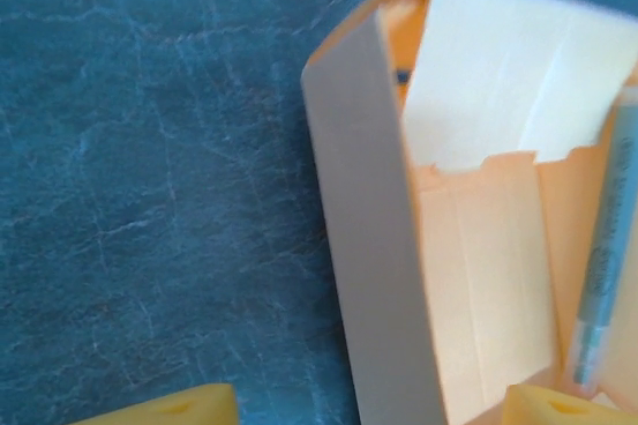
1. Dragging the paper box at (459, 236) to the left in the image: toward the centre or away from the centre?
toward the centre
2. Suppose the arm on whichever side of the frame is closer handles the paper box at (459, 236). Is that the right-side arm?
yes
